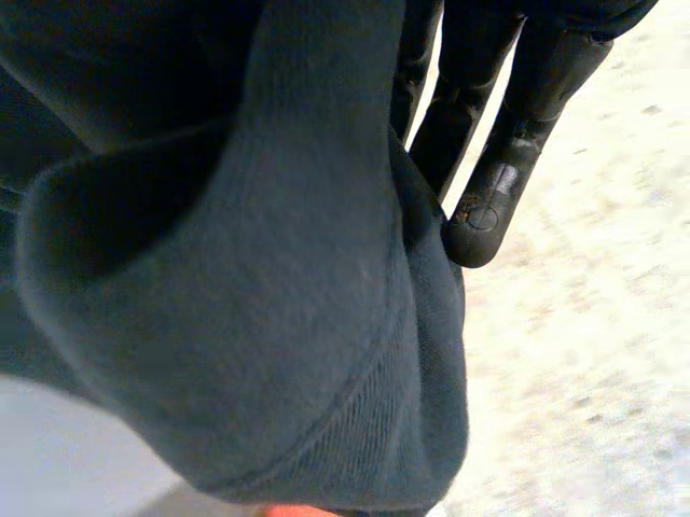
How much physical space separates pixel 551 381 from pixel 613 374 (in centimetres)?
6.5

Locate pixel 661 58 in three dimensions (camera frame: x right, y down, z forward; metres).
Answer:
(0.328, -0.202, 0.432)

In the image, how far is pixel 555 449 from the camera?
482 mm

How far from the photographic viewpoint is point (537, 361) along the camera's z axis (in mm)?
481

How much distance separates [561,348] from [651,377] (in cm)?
9.5

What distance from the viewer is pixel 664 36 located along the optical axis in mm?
430

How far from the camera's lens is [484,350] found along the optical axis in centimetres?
49.4

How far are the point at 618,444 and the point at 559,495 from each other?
0.295 feet

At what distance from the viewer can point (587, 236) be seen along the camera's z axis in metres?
0.460

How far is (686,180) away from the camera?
1.424ft

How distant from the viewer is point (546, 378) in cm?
48.0

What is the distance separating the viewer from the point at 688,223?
1.431 ft

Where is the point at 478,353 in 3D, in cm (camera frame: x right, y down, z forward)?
(16.0, 11.5, 49.5)

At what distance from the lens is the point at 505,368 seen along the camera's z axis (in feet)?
1.607

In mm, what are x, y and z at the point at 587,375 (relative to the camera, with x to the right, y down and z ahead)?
(274, 134, 469)

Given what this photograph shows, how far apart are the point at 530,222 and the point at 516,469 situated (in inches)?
11.36

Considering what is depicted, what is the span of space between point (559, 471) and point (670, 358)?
0.175 m

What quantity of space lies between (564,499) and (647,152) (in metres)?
0.396
